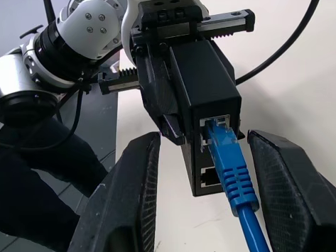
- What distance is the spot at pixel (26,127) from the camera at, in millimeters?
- Estimated at 314 mm.
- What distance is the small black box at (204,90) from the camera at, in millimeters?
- Estimated at 109 mm.
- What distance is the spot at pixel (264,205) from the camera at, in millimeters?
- Estimated at 90 mm.
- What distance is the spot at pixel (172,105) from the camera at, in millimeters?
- Estimated at 125 mm.
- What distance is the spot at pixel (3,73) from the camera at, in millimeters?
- Estimated at 278 mm.
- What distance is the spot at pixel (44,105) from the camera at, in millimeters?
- Estimated at 288 mm.
